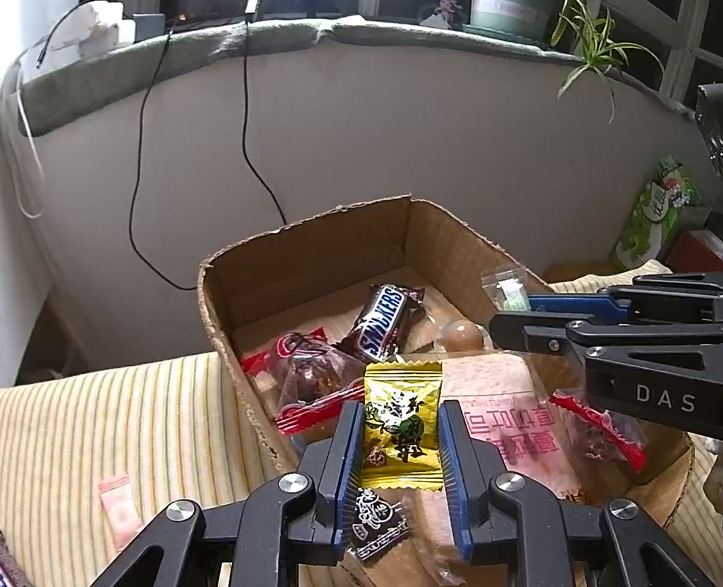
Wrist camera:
How far is the point at <206, 109> from where the picture was taken?
Answer: about 15.6 in
How far is the point at <85, 239> from where the picture was taken?
Answer: about 17.4 in
How far is the point at <155, 159> from where the picture was taken?
Answer: about 16.2 in
How far is the point at <427, 224> from where the picture was taken?
Answer: about 11.0 in
How far is the point at <458, 409> from where the picture was taken?
Answer: about 4.4 in
